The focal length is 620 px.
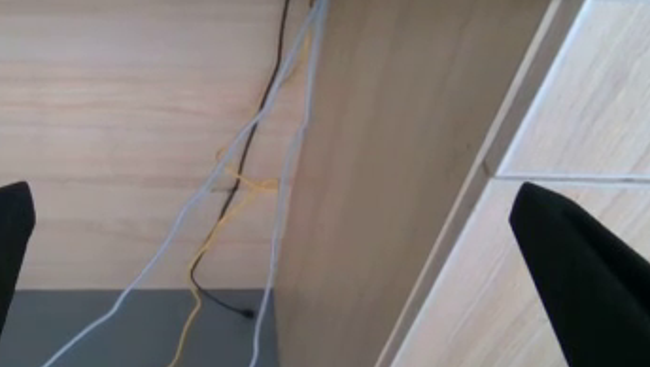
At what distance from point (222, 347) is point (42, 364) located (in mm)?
347

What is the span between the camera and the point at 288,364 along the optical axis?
43.91 inches

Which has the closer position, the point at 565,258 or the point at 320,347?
the point at 565,258

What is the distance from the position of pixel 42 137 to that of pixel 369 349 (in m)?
0.640

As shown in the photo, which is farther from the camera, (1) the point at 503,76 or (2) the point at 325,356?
(2) the point at 325,356

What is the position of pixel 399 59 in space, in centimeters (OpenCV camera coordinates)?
(6.8, -11.3, 60.7)

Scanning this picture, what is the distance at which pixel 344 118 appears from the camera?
2.544 feet

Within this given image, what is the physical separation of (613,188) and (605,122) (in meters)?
0.064

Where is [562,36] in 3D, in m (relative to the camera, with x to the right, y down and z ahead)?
(0.122, -0.075, 0.353)

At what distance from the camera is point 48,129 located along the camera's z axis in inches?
37.69

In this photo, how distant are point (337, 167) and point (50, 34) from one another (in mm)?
442

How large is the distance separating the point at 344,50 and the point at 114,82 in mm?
362

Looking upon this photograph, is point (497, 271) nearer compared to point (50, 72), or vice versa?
point (497, 271)

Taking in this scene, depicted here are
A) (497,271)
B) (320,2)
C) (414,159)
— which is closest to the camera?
(497,271)

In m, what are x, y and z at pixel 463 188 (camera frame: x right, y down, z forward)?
(0.094, 0.004, 0.450)

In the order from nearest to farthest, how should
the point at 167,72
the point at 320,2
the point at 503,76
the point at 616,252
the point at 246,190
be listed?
the point at 616,252
the point at 503,76
the point at 320,2
the point at 167,72
the point at 246,190

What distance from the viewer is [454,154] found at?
46.8 cm

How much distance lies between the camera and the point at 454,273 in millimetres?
493

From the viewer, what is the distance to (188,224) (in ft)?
3.758

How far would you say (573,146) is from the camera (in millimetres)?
408

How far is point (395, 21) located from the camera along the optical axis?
2.033 feet

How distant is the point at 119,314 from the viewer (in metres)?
1.212

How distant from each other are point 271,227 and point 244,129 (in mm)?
243
